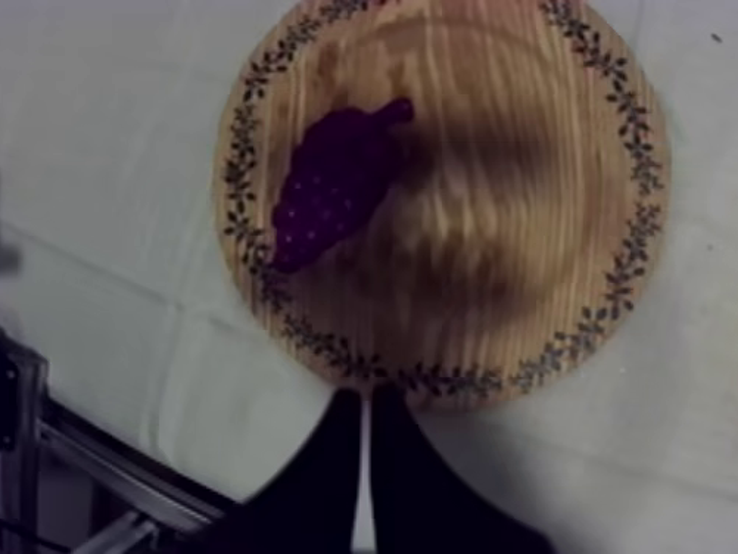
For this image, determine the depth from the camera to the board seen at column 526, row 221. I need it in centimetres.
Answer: Depth: 35.7 centimetres.
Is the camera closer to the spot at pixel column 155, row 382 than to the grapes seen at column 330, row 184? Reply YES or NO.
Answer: NO.
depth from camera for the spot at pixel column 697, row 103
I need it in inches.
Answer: I'd estimate 13.0 inches.
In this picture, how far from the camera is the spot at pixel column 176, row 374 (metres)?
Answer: 0.421 metres from the camera.
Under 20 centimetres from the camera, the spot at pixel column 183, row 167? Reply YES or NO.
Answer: NO.
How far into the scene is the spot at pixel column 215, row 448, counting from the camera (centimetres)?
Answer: The spot at pixel column 215, row 448 sits about 41.5 centimetres away.
